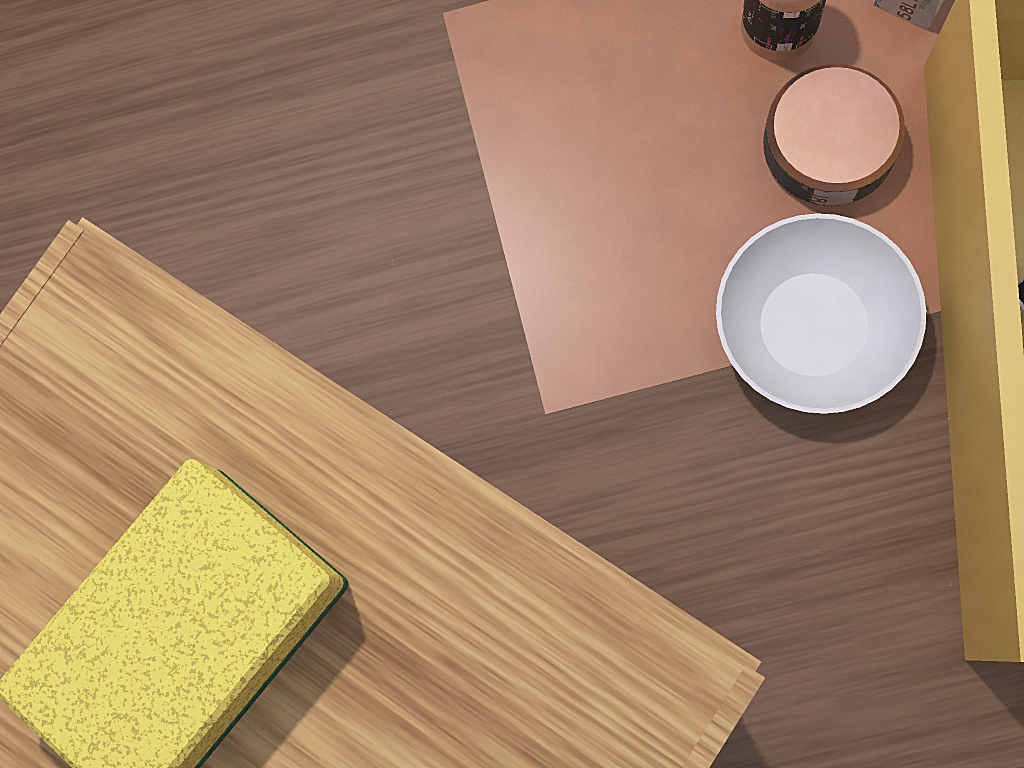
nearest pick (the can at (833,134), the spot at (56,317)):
The spot at (56,317).
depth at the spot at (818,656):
789 mm.
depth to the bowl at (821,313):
825 mm.
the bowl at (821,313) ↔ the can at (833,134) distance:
112 mm.
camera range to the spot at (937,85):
818 mm.
